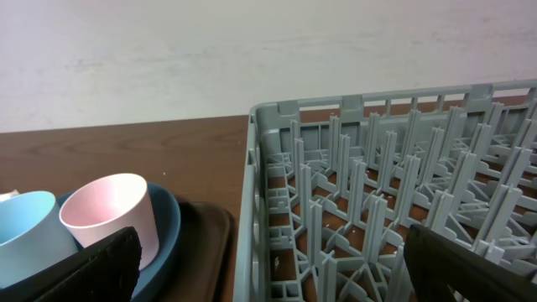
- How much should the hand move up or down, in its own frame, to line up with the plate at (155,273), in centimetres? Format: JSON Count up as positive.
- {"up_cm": -11.9}
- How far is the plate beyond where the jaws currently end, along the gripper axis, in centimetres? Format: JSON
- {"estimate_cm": 9.3}
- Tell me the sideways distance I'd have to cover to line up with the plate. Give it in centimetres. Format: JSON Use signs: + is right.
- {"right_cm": -9.4}
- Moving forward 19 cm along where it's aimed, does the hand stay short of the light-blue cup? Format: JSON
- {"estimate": false}
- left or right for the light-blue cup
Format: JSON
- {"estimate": "left"}
